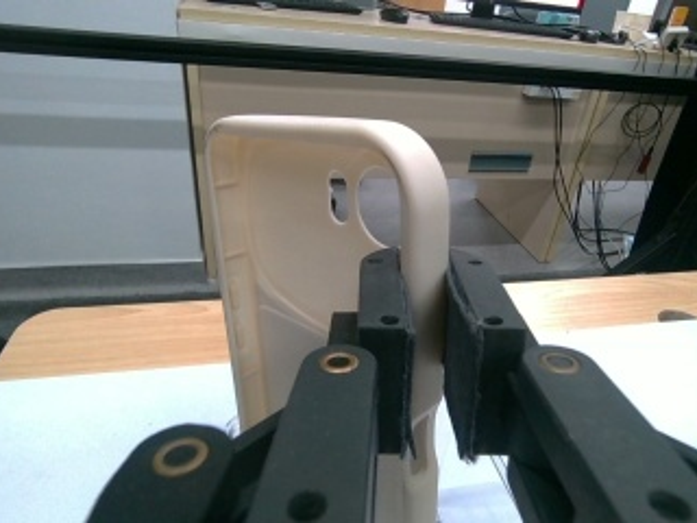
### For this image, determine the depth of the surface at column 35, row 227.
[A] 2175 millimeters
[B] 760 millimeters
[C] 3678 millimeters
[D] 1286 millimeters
[D]

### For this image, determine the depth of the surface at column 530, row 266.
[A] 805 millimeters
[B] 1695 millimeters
[B]

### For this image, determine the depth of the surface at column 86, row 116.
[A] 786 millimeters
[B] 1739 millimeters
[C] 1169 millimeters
[C]

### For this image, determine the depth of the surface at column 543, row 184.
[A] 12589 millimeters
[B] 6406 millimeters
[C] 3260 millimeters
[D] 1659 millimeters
[D]

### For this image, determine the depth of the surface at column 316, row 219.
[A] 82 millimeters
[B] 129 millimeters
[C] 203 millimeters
[B]

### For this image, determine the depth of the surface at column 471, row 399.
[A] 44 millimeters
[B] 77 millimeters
[B]

